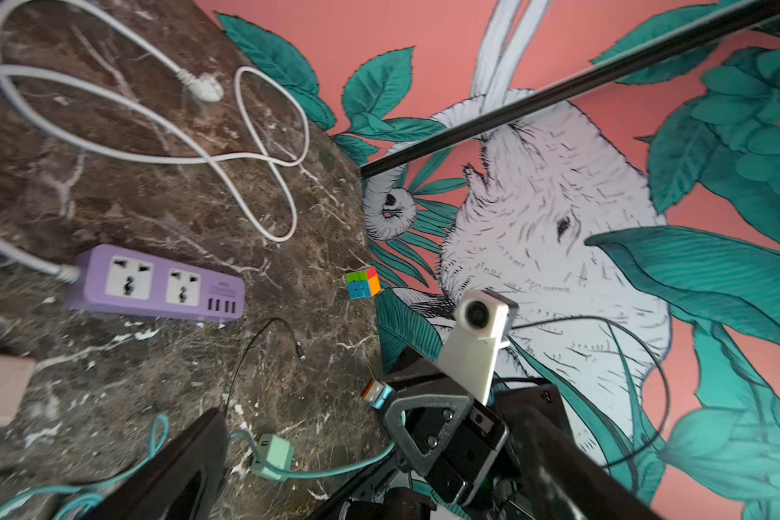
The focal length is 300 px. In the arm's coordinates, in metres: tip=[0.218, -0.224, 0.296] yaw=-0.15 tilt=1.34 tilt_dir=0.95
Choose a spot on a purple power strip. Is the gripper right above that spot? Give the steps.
Purple power strip: pixel (131, 282)
Going straight down, the gripper lands at: (3, 444)
Gap right in the picture ≈ 0.016 m
Gap up in the picture ≈ 0.119 m
Picture right, in the arm's axes = (cos(yaw), sin(yaw)) = (cos(-0.15), sin(-0.15)) = (0.989, -0.149)
Picture up, in the arm's axes = (-sin(yaw), cos(yaw)) = (0.149, 0.989)
Move = gap right × picture right + gap up × picture up = 0.016 × (0.989, -0.149) + 0.119 × (0.149, 0.989) = (0.034, 0.115) m
Target = tip + move = (0.218, -0.224) + (0.034, 0.115) = (0.252, -0.109) m
Distance to move = √(0.034² + 0.115²) = 0.120 m
Lined up (within 0.02 m)? 0.120 ≥ 0.02, so no
